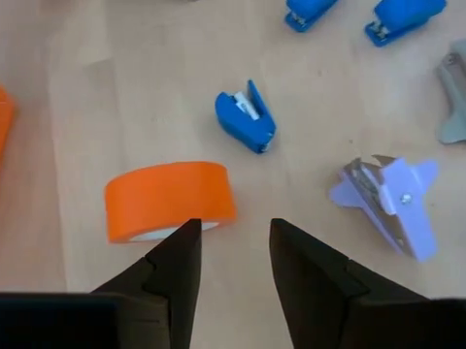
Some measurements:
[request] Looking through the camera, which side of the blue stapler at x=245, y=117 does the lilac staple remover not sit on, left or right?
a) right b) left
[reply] b)
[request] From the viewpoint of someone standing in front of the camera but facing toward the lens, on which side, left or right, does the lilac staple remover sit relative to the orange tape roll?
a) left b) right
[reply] a)
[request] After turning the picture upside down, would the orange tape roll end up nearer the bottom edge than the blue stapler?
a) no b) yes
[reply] a)
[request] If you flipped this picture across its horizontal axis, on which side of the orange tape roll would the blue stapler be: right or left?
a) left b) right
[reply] b)
